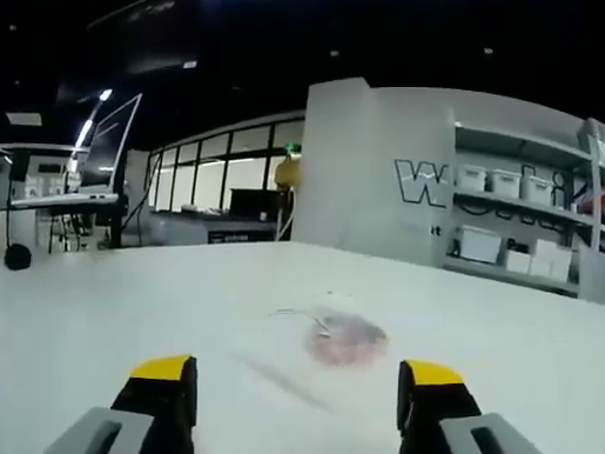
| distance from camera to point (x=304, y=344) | 233 mm |
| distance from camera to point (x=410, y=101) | 2421 mm |
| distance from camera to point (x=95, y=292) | 247 mm |
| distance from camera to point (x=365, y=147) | 2595 mm |
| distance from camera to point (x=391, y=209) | 2529 mm |
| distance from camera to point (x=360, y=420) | 126 mm |
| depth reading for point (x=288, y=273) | 532 mm |
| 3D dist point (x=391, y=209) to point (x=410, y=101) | 1316 mm |
